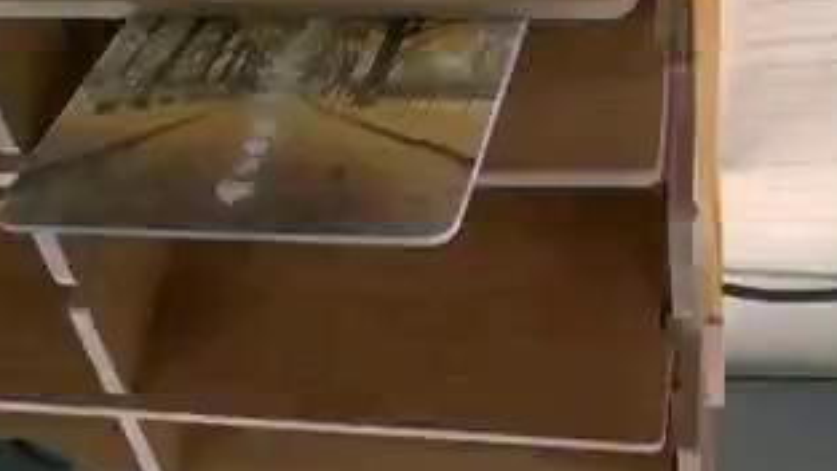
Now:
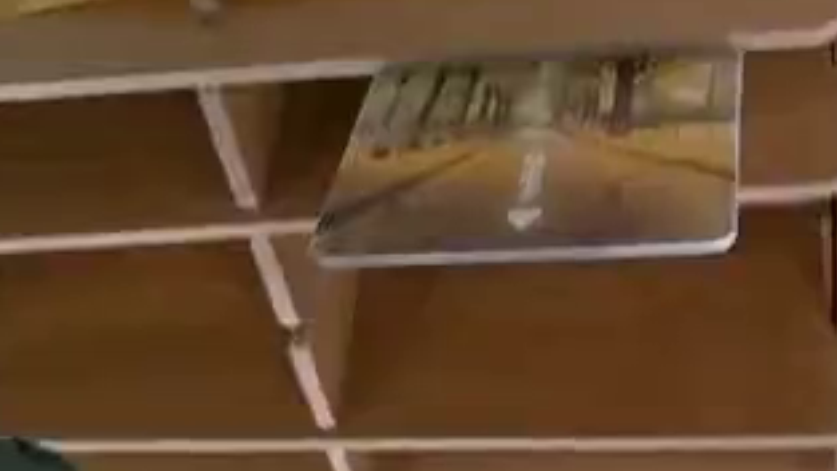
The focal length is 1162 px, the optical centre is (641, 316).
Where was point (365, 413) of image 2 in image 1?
[159, 382]
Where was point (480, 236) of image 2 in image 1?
[184, 210]
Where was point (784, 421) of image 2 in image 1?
[597, 424]
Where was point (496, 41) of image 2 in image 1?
out of view
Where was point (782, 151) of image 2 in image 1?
[577, 134]
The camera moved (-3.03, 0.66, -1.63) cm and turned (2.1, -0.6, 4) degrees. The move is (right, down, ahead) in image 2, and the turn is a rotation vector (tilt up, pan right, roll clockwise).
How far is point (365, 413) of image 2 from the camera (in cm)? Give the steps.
Same point in image 1: (159, 382)
Lens distortion: small
Without the rotation = (159, 382) rotated by (-2.1, 0.6, -4) degrees = (179, 457)
Parallax in x = 179 - 365 = -186 px
Pixels from centre = 179 - 641 = -462 px
Depth = (focal length * move right - pixels from centre * move ahead) / parallax = (1162 * (-3.03) - (-462) * (-1.63)) / (-186) = (-3520.86 - 753.06) / (-186) = -4273.92 / (-186) = 23.0 cm
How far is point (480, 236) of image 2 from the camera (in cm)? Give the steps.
Same point in image 1: (184, 210)
Lens distortion: small
Without the rotation = (184, 210) rotated by (-2.1, 0.6, -4) degrees = (194, 285)
Parallax in x = 194 - 480 = -286 px
Pixels from centre = 194 - 641 = -447 px
Depth = (focal length * move right - pixels from centre * move ahead) / parallax = (1162 * (-3.03) - (-447) * (-1.63)) / (-286) = (-3520.86 - 728.61) / (-286) = -4249.47 / (-286) = 14.9 cm
